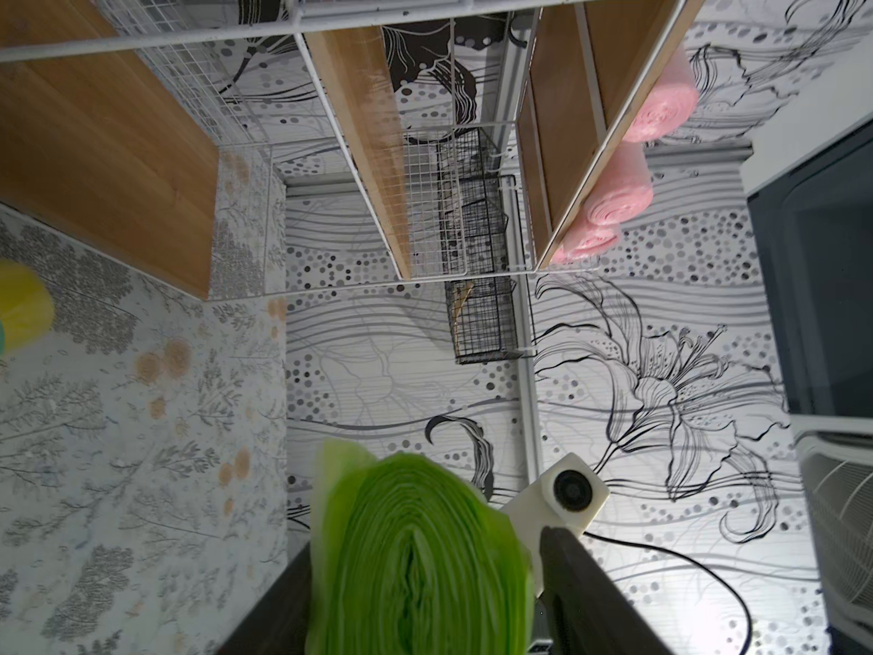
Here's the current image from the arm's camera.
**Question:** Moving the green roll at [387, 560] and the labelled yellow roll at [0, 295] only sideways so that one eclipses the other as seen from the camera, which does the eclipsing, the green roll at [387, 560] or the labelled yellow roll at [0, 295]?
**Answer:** the green roll

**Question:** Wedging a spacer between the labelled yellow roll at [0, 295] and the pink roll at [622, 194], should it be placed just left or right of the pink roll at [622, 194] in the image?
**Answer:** left

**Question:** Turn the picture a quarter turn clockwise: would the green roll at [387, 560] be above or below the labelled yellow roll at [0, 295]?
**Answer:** below

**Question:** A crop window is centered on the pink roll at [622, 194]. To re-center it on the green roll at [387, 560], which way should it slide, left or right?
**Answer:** left

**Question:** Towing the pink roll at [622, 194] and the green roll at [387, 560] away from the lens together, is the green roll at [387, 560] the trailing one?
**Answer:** yes

